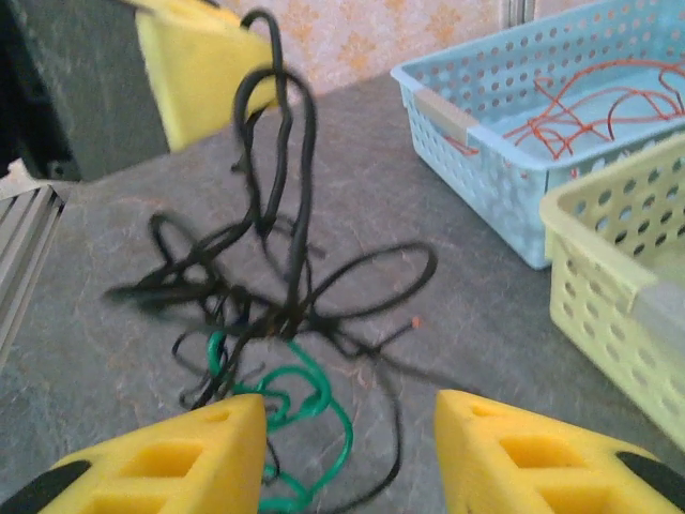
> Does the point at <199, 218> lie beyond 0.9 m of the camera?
No
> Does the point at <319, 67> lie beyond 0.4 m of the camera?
Yes
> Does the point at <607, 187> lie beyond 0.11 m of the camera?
Yes
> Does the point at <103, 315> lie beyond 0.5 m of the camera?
No
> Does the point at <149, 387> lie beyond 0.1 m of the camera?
Yes
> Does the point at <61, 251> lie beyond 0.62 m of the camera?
No
